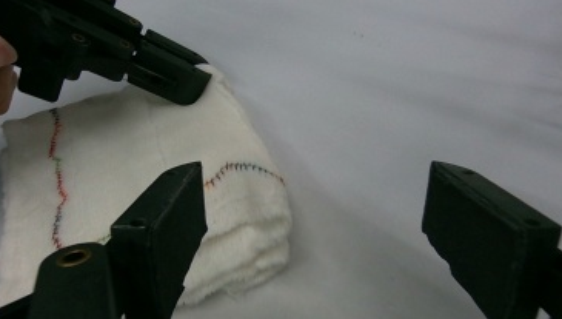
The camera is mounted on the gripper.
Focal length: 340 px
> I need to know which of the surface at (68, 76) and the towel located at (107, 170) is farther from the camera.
The towel located at (107, 170)
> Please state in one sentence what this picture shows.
The picture shows a folded white cloth with coloured stitching on a pale surface, with black gripper parts around it.
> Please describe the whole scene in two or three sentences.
A folded white cloth with multicoloured zigzag stitching lies on a pale surface. A black gripper-like device at the upper left is at the edge of the cloth, with part of a hand visible beside it. Two dark gripper fingers extend into view from the bottom of the photo.
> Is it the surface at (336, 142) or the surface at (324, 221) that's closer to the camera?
The surface at (324, 221)
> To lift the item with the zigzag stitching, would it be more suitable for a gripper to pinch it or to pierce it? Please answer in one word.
Pinch
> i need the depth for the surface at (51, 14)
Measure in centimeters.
14.8 centimetres
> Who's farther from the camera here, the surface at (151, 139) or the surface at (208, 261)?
The surface at (151, 139)
